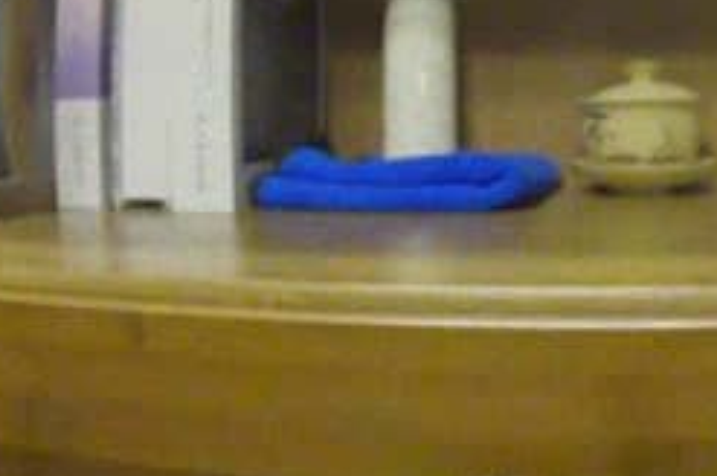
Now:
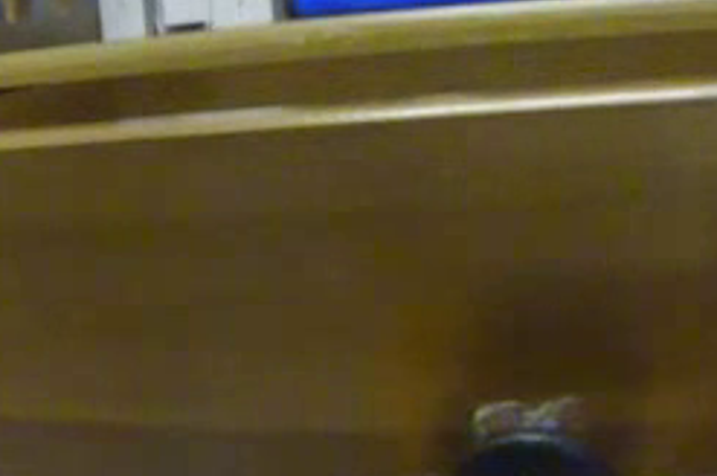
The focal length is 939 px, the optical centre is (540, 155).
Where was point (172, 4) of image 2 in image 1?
[130, 179]
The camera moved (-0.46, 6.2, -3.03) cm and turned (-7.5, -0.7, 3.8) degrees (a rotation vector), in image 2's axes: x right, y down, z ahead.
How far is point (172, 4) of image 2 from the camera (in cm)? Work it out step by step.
Match in image 1: (130, 179)
Lens distortion: too large to triangulate
Estimated depth ~ 48.6 cm
